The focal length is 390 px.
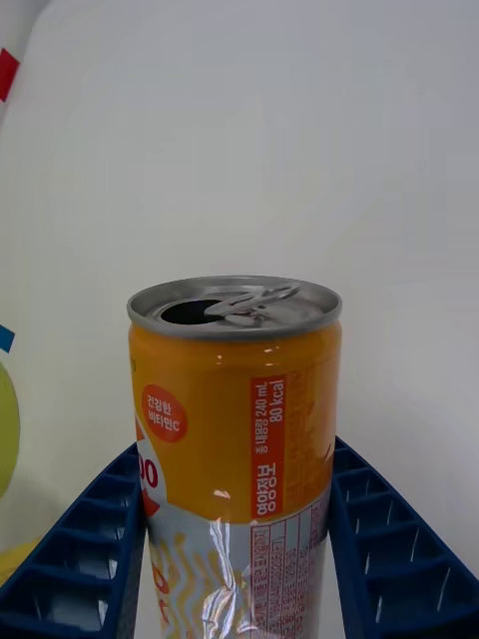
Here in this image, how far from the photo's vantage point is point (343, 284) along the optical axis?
0.22 meters

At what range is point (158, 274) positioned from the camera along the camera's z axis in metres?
0.28

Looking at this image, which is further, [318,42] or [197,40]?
[197,40]

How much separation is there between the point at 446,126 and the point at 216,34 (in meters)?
0.18

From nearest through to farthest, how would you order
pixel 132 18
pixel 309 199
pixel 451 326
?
pixel 451 326 < pixel 309 199 < pixel 132 18

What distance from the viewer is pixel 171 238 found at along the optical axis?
0.903 ft

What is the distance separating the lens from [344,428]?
20.7 cm

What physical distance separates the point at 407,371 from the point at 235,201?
14.8 centimetres

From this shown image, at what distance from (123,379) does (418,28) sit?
11.07 inches

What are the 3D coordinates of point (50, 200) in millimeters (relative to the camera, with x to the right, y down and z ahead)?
(-164, -105, 340)

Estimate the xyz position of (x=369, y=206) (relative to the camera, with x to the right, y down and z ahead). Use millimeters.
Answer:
(73, -63, 216)

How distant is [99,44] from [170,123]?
0.13 metres

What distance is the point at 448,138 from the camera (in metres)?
0.20

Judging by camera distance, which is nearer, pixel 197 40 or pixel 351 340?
pixel 351 340

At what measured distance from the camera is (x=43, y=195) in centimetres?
34.5

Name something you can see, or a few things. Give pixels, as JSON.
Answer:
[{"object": "orange-topped can", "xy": [236, 438]}]

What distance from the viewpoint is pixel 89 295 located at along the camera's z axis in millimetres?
304

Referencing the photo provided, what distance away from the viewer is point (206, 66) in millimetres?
281
